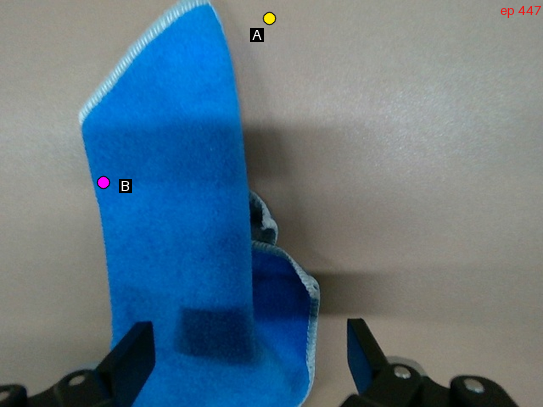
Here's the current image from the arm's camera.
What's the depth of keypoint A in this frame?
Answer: The camera is 17.0 cm from keypoint A.
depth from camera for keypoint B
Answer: Keypoint B sits about 18.0 cm away.
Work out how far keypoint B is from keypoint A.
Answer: That's roughly 12.5 cm.
